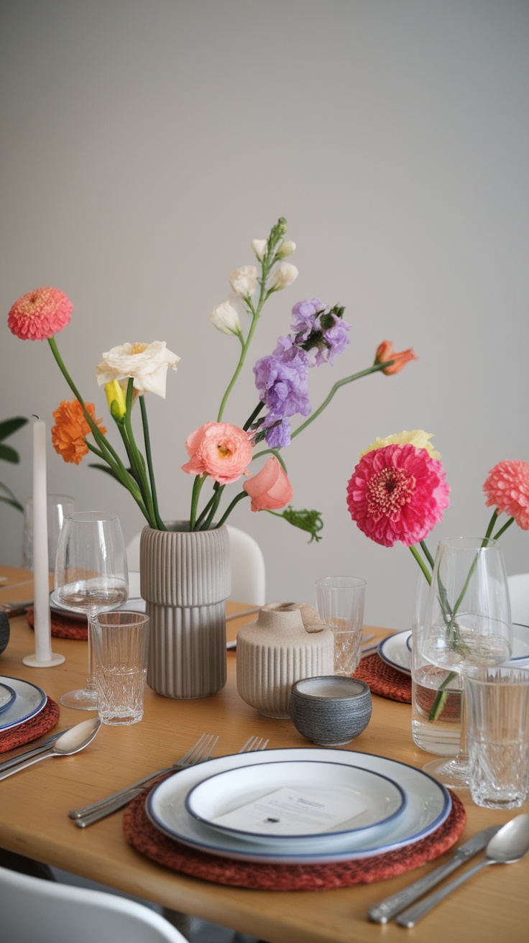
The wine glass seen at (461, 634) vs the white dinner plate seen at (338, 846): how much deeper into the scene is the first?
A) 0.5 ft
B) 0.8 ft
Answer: A
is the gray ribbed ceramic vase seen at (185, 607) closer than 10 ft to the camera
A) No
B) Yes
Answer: B
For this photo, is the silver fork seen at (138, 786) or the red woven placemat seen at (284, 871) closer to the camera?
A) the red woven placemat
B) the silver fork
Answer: A
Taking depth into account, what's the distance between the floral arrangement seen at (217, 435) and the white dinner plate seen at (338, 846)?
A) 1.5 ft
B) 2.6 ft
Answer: A
